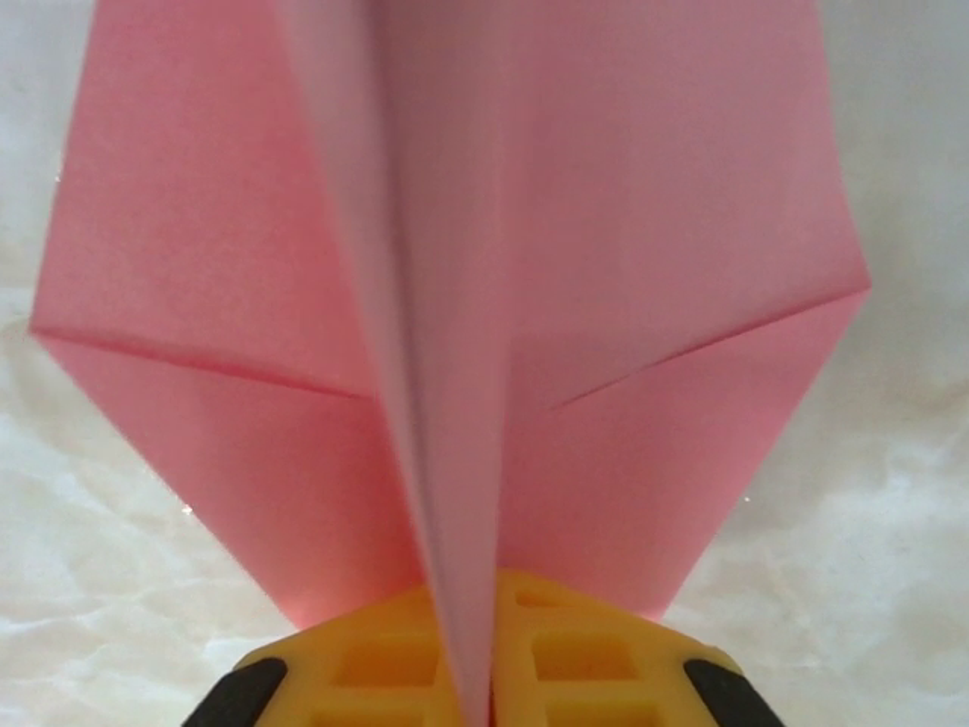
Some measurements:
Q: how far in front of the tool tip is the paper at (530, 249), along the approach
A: 1.1 centimeters
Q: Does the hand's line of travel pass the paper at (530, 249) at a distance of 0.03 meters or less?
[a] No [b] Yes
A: [a]
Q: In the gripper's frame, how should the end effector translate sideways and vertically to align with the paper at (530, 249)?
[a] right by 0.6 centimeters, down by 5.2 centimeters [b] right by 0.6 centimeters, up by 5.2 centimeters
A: [b]
